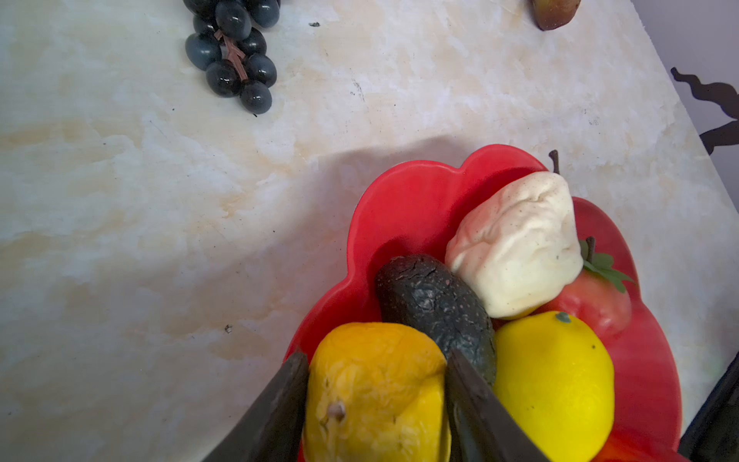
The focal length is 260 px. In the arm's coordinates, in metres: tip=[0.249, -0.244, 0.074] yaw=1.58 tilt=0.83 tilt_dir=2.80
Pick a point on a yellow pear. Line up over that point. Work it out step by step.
Yellow pear: pixel (372, 391)
Spot straight below the gripper: (372, 367)
Offset right in the image: about -0.007 m
Offset up in the image: about -0.002 m
Image right, in the arm's axes = (cos(yaw), sin(yaw)) = (cos(1.58), sin(1.58)) = (-0.009, 1.000)
Image up, in the arm's axes = (-sin(yaw), cos(yaw)) = (-1.000, -0.009)
Move = offset right * image right + offset up * image up = -0.007 * (-0.009, 1.000) + (-0.002) * (-1.000, -0.009) = (0.002, -0.007) m
New position = tip + move = (0.249, -0.244) + (0.002, -0.007) = (0.251, -0.251) m
Distance to move = sqrt(0.002^2 + (-0.007)^2) = 0.007 m
Lined up to begin with (within 0.02 m)? 0.007 < 0.02, so yes
